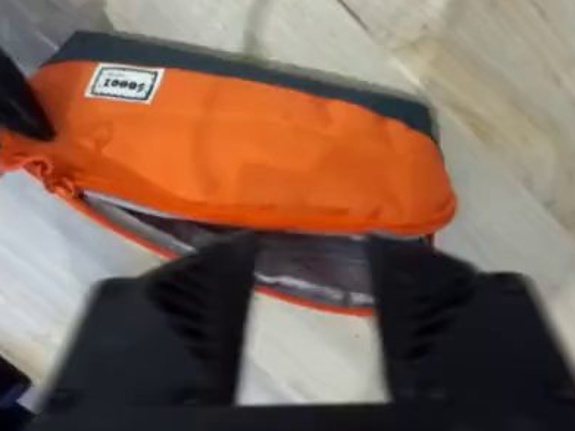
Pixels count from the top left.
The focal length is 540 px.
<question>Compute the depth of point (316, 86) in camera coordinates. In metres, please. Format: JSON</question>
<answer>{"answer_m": 0.270}</answer>
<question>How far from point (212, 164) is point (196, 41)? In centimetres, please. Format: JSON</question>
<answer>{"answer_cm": 9.3}</answer>
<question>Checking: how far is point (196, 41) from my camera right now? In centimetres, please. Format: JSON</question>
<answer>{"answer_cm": 29.7}</answer>
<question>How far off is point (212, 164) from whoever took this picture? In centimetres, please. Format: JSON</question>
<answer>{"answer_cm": 24.1}</answer>
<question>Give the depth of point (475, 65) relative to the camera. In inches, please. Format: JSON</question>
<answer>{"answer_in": 10.6}</answer>
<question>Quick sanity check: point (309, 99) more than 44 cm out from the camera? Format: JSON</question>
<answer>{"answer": false}</answer>
